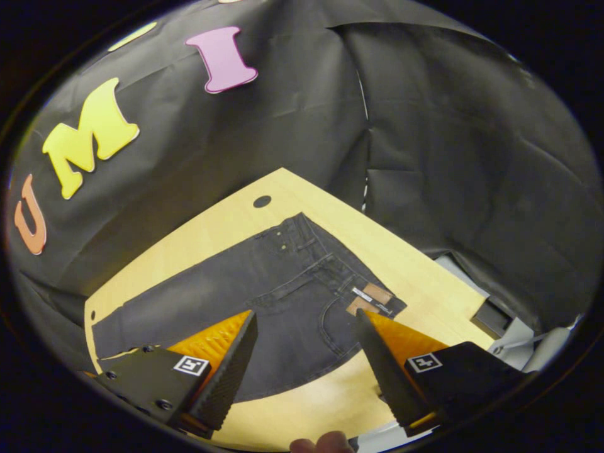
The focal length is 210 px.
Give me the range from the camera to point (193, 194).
about 0.587 m
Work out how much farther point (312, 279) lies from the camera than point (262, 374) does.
about 0.101 m
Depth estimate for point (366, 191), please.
about 0.967 m
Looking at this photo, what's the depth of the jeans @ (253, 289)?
about 0.321 m
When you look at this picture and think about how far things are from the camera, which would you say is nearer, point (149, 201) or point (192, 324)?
point (192, 324)
